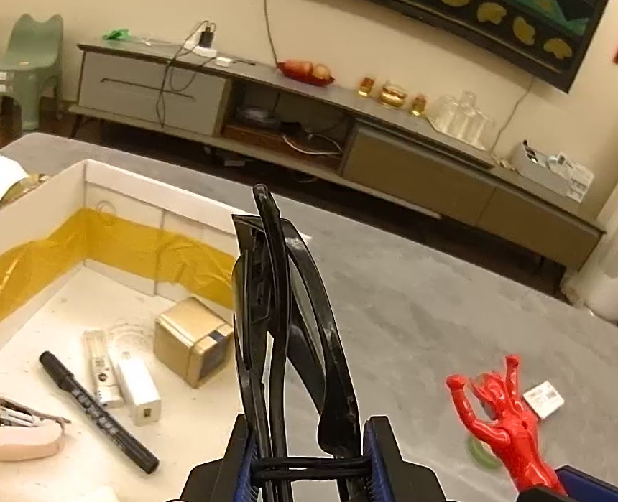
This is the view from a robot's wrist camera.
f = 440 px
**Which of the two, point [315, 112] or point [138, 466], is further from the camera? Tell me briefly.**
Point [315, 112], I'd say.

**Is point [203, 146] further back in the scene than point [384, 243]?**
yes

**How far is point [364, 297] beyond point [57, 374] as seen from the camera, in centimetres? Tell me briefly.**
Close to 24.0 centimeters.

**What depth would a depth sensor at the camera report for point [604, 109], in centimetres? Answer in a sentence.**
The depth is 171.8 centimeters.

